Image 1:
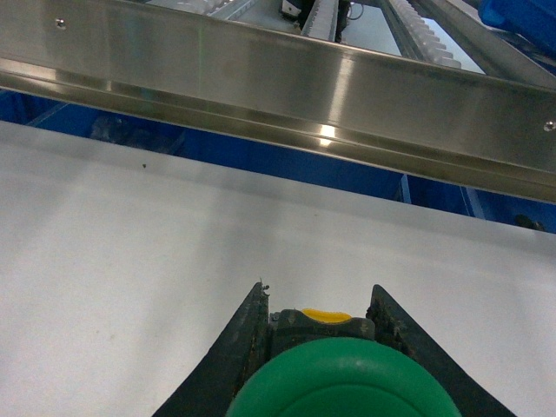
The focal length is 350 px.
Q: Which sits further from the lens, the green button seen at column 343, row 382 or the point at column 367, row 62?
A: The point at column 367, row 62.
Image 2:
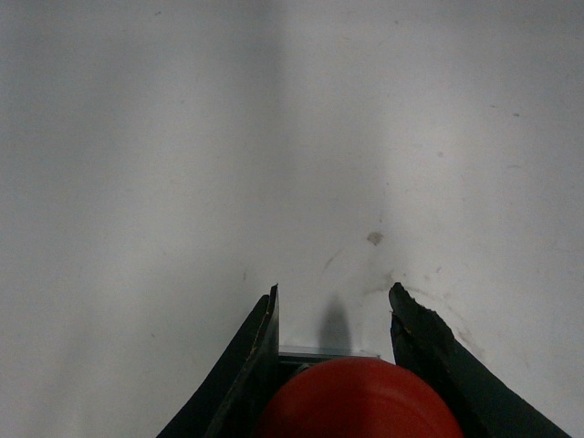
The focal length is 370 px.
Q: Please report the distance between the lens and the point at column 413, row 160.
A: 14.3cm.
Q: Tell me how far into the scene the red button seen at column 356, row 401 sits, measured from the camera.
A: 6.1cm.
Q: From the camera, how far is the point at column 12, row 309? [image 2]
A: 13.3cm.
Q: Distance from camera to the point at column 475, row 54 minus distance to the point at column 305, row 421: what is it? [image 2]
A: 9.2cm.
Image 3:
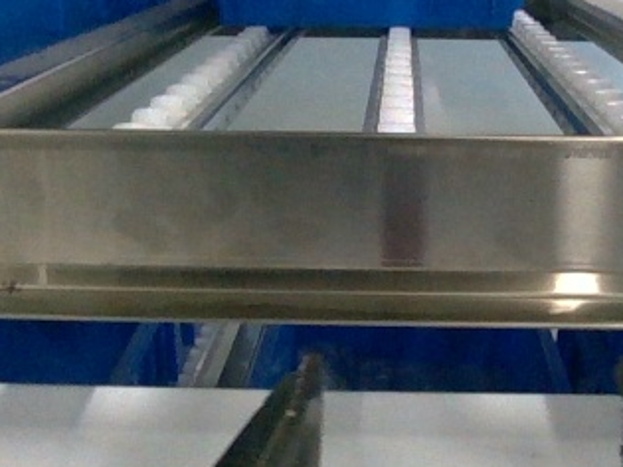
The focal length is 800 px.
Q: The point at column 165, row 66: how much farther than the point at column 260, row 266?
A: 34.6cm.
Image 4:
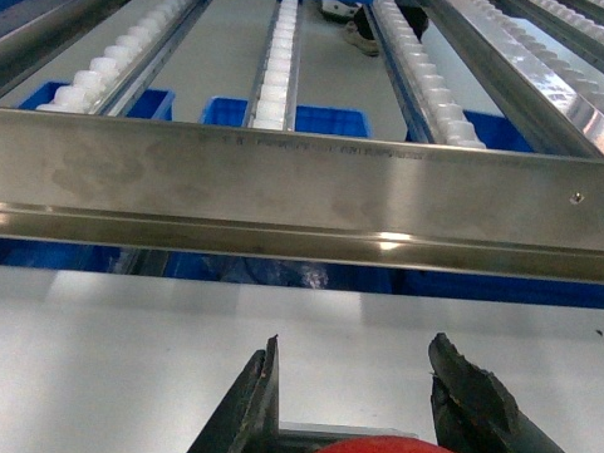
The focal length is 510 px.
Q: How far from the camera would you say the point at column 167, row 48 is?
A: 59.0cm.
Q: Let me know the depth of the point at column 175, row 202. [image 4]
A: 32.5cm.
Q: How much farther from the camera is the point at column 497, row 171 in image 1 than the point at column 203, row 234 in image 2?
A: 19.1cm.
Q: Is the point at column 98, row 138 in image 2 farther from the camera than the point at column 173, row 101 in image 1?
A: Nope.
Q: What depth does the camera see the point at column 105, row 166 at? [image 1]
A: 39.1cm.
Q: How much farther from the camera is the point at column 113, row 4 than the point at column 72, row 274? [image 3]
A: 41.1cm.
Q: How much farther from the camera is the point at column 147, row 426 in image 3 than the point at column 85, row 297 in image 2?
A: 32.1cm.
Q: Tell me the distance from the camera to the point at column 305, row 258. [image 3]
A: 37.3cm.
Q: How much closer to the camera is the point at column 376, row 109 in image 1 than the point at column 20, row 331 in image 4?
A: 10.7cm.
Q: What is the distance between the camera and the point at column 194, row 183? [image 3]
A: 36.2cm.
